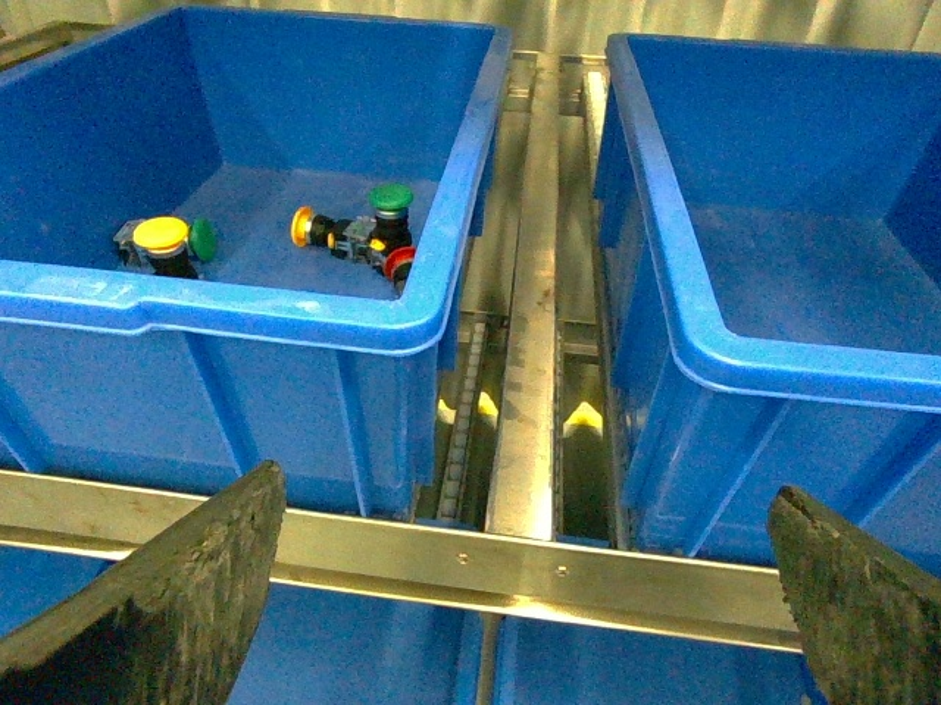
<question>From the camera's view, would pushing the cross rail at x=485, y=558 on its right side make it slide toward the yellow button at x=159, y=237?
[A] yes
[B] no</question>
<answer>[A] yes</answer>
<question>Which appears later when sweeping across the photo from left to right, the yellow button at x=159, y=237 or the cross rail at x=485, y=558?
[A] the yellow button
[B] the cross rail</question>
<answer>[B] the cross rail</answer>
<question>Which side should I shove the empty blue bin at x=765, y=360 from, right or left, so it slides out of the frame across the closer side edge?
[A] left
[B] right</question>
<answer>[A] left</answer>
